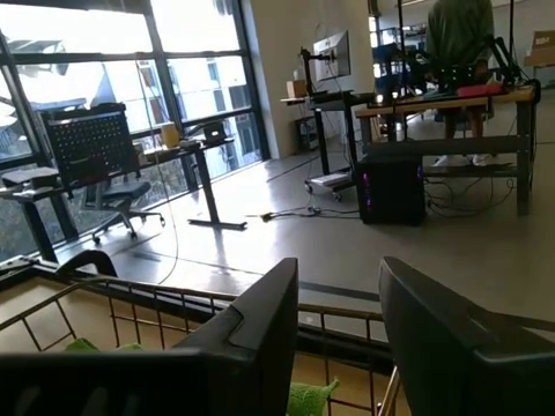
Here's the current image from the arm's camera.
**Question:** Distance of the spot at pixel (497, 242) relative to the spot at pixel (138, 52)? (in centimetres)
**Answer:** I get 370.5 centimetres.

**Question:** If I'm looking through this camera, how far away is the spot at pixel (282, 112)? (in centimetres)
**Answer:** Estimated at 512.3 centimetres.

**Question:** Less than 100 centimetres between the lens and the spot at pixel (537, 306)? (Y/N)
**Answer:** N

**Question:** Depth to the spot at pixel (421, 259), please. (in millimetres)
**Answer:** That's 2238 millimetres.

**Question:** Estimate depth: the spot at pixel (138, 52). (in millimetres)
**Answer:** The depth is 3900 millimetres.

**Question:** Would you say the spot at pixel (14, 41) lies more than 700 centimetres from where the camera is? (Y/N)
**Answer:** N

